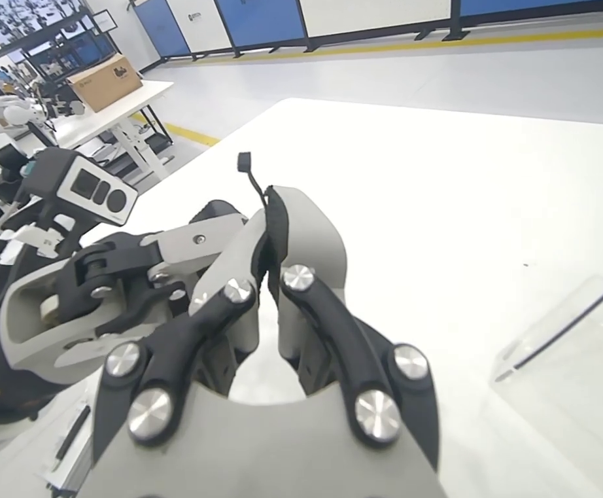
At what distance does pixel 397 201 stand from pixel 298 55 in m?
2.880

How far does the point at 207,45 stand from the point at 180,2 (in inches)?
21.20

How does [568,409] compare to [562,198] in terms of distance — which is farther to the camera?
[562,198]

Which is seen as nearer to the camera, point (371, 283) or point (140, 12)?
point (371, 283)

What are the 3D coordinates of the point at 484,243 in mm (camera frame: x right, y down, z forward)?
(173, -8, 286)

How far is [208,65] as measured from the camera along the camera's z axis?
3348mm

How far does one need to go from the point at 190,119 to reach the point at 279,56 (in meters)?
1.145

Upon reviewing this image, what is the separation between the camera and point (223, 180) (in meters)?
0.496

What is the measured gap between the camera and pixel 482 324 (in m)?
0.245

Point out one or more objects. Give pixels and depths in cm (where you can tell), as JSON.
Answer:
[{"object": "spare tie", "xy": [571, 321]}, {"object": "table", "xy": [439, 178], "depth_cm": 35.1}]

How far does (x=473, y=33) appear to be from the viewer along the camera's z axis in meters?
1.757

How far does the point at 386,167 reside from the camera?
1.284 ft

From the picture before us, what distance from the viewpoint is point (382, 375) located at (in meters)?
0.071

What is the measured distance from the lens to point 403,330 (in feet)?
0.857

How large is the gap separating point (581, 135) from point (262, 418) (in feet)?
1.446

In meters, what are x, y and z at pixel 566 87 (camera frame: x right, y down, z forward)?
(1.171, -0.721, 1.246)

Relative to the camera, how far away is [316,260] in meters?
0.097

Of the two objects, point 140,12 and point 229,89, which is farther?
point 140,12
